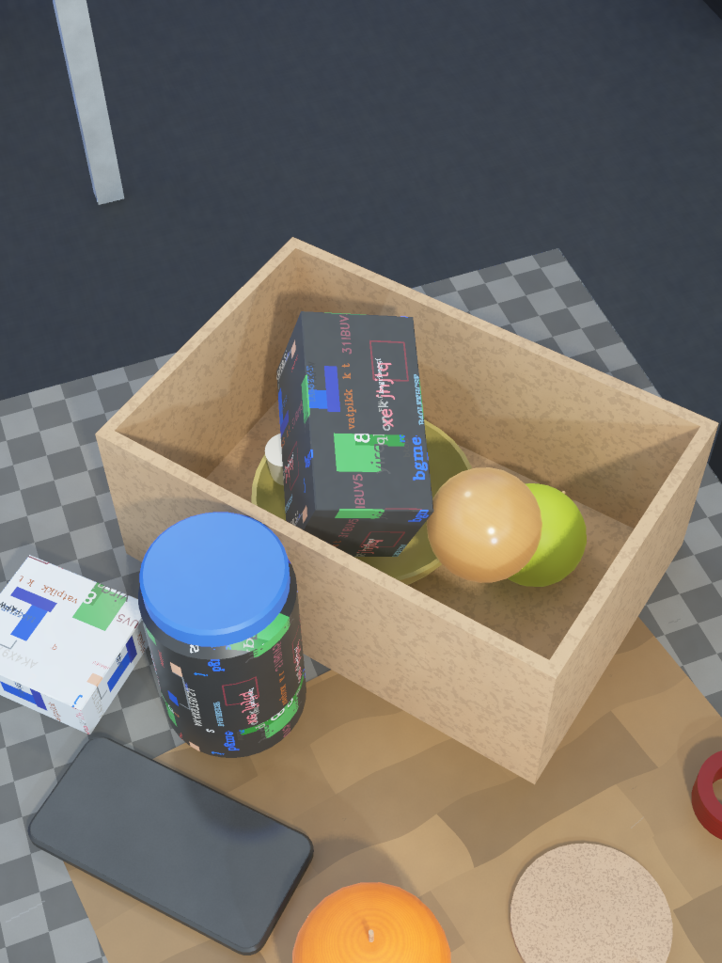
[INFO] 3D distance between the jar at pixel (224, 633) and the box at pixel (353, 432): 153 millimeters
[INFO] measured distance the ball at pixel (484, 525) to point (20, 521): 328 millimeters
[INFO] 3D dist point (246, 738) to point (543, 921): 189 millimeters
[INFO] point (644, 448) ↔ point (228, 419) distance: 274 millimeters
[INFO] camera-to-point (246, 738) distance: 756 millimeters
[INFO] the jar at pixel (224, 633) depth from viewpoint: 674 millimeters
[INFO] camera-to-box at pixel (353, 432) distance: 766 millimeters
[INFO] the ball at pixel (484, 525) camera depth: 744 millimeters
